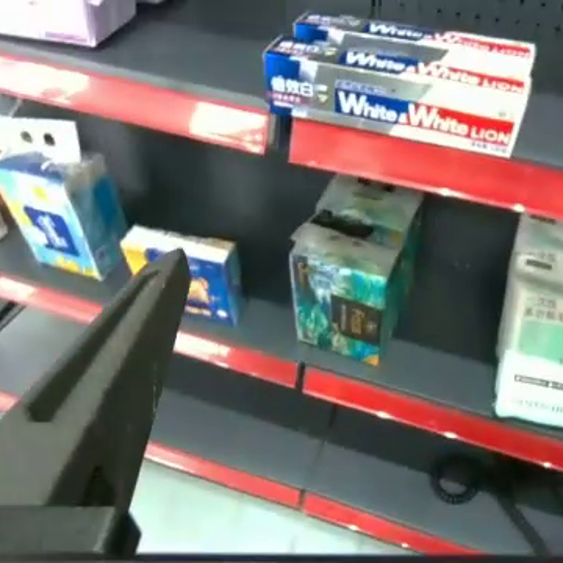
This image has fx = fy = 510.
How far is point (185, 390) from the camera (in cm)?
108.8
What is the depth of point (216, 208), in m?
0.979
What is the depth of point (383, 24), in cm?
48.8
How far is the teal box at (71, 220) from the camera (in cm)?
74.8
